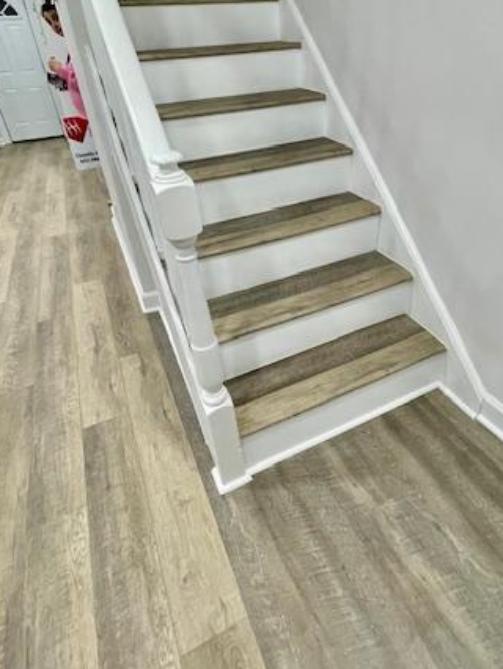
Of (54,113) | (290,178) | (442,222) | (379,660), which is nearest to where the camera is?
(379,660)

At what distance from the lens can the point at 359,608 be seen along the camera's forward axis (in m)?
1.18

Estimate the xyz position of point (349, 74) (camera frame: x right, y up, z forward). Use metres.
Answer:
(0.42, 1.11, 1.64)

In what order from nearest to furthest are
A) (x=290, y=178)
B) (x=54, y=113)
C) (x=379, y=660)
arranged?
(x=379, y=660) < (x=290, y=178) < (x=54, y=113)

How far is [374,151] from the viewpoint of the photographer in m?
1.64

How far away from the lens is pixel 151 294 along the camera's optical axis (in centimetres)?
232

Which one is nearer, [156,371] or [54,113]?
[156,371]

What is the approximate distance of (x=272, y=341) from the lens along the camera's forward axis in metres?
1.55

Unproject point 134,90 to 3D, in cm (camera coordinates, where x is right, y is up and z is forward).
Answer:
(-27, 57, 94)

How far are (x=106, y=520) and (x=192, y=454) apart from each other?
0.32m

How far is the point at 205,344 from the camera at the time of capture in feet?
3.83

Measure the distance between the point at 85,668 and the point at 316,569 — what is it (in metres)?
0.59

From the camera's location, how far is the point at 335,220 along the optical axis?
1645 millimetres

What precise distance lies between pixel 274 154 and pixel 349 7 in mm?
652

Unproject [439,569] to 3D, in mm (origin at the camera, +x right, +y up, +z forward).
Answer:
(513, -620, 1220)

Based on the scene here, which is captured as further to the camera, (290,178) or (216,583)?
(290,178)

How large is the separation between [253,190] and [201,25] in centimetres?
92

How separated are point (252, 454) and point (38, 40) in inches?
275

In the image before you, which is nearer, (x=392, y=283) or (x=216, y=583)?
(x=216, y=583)

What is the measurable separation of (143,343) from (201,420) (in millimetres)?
810

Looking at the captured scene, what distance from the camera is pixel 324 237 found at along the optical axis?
168 centimetres

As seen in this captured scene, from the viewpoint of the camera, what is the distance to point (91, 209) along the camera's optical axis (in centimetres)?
364

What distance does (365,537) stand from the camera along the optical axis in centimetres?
130
